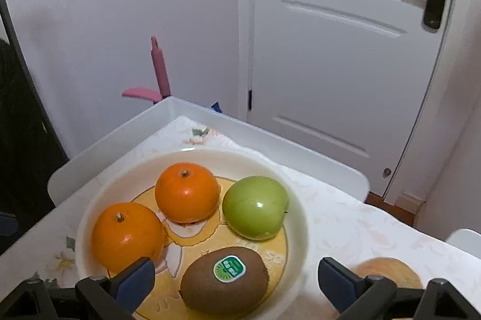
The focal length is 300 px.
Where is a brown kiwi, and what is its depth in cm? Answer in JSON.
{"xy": [223, 290], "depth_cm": 19.2}
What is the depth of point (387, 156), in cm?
115.0
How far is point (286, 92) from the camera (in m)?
1.26
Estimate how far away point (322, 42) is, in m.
1.01
